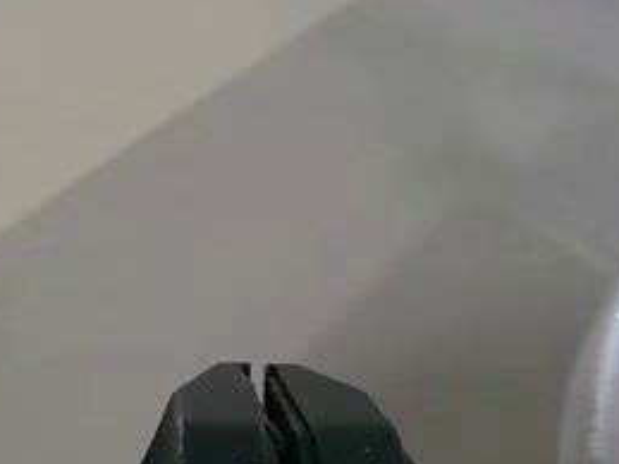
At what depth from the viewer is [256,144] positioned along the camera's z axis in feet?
0.99

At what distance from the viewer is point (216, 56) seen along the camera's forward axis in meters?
0.35

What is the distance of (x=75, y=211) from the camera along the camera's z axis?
0.25 meters

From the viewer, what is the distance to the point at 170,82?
1.064 ft

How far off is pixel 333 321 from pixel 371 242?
0.04m

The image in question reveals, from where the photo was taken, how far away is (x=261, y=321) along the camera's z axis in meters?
0.23

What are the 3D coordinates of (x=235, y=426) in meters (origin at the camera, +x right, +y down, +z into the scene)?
(-0.006, 0.016, 0.075)

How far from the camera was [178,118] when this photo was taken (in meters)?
0.30

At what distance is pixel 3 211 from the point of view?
0.24m

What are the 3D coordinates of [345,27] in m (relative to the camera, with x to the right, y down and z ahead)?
(0.014, -0.082, 0.400)

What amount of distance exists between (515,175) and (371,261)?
0.08m

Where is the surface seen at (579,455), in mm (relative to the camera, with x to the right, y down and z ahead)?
(23, 19, 82)

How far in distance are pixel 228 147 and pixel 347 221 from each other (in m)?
0.05

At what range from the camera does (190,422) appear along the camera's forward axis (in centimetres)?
7.5

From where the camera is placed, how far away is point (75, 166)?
10.49 inches
